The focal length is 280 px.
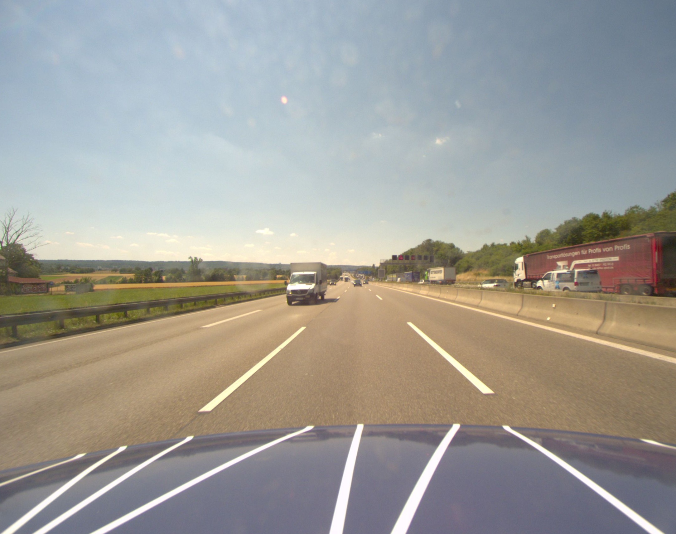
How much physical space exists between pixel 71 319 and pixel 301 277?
12564 millimetres

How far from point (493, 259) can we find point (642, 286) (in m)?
64.4

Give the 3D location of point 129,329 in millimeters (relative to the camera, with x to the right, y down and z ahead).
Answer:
(-8158, 2516, 11821)

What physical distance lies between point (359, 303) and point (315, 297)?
3.03m

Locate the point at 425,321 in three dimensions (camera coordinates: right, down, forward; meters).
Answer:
(3.35, 2.06, 10.40)

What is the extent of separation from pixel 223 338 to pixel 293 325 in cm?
262

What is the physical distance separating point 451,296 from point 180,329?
14.9 metres

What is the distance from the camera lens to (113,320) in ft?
41.9

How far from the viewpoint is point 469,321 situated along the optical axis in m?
9.91

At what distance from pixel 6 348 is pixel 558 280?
90.7 feet

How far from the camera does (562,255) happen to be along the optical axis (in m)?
24.4

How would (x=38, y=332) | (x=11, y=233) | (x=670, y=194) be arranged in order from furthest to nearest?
(x=11, y=233), (x=670, y=194), (x=38, y=332)

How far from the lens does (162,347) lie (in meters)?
8.10

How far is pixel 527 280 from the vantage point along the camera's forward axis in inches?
1174

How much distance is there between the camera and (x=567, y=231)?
54761mm

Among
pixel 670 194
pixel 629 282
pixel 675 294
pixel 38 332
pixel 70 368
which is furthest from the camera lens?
pixel 670 194

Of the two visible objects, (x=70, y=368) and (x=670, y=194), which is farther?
(x=670, y=194)

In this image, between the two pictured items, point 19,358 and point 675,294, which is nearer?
point 19,358

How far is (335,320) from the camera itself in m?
11.7

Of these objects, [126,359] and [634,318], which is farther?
[126,359]

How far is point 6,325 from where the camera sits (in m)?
8.74

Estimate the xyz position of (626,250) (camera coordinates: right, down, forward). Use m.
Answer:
(19.94, -1.12, 18.08)

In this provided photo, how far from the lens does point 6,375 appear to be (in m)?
6.20
